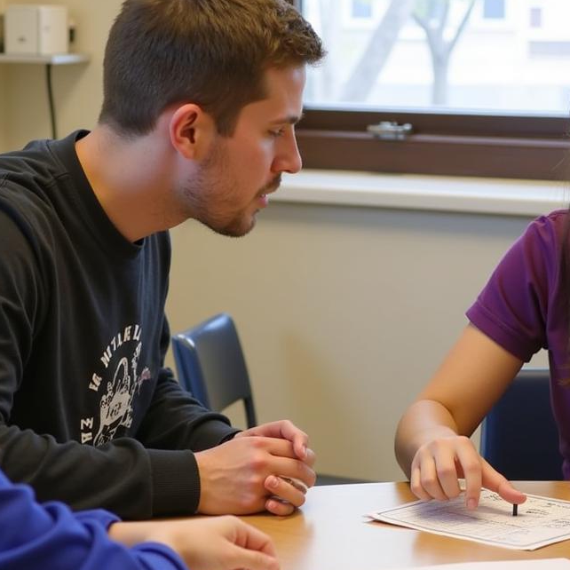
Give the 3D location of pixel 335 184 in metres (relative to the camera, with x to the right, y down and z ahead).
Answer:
(0.13, -0.25, 3.19)

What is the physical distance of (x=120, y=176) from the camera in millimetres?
1755

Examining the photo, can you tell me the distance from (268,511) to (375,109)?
199 centimetres

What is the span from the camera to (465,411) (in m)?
2.02

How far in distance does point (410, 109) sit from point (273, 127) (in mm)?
1652

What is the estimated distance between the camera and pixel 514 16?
3249mm

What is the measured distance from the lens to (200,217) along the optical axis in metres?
1.82

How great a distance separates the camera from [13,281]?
1565 millimetres

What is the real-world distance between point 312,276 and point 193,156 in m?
1.48

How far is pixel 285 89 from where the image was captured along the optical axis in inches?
70.0

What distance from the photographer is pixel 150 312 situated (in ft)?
6.32

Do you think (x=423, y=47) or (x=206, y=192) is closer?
(x=206, y=192)

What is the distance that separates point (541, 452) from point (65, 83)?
1753mm

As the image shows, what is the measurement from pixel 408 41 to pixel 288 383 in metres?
0.96

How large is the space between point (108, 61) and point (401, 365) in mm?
1514

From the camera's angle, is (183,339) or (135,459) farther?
(183,339)

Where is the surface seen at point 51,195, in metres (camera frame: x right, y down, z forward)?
(-0.31, -0.12, 1.71)

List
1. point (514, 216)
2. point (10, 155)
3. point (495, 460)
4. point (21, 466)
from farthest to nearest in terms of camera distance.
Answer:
point (514, 216), point (495, 460), point (10, 155), point (21, 466)

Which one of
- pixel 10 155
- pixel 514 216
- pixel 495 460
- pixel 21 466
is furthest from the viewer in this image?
pixel 514 216

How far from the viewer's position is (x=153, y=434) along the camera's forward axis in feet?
6.27

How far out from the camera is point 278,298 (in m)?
3.25

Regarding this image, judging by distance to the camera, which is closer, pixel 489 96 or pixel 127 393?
pixel 127 393

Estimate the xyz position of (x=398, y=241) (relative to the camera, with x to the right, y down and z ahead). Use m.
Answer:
(0.28, -0.11, 3.10)
